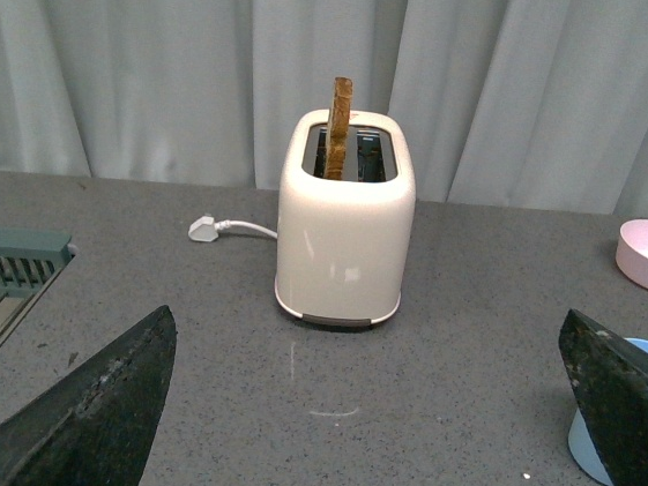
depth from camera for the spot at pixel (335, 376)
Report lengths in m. 0.433m
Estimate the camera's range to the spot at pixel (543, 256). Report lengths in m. 0.621m
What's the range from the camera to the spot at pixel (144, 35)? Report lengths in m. 0.623m
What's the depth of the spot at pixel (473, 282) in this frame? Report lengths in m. 0.565m
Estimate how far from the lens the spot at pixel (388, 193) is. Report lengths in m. 0.403m
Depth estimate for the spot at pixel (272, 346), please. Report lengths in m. 0.458m
